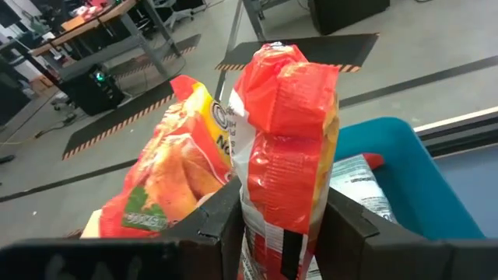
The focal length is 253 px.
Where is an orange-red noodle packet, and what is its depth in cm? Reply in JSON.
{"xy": [287, 132], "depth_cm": 6.4}
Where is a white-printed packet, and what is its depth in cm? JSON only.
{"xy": [362, 190], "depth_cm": 19.6}
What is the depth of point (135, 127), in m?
2.32
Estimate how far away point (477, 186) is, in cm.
20.2
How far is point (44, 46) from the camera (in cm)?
251.7
